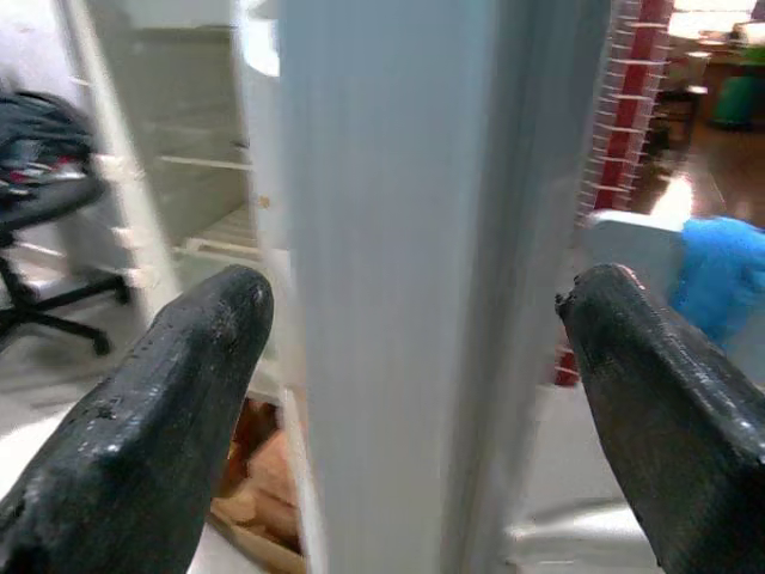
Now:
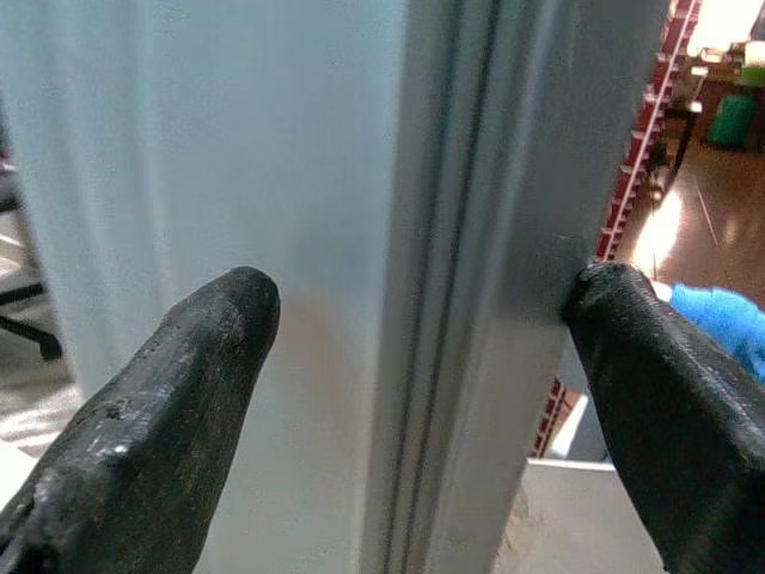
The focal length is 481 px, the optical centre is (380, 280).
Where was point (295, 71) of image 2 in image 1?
out of view
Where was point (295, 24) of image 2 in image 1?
out of view
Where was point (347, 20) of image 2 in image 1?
out of view
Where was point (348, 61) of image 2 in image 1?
out of view
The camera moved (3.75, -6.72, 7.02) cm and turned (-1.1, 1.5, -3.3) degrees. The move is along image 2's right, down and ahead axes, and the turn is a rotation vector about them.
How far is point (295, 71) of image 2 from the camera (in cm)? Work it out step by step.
In image 1: out of view, so can't triangulate
Depth: about 8.8 cm
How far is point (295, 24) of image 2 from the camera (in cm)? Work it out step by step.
In image 1: out of view, so can't triangulate
Depth: about 8.4 cm
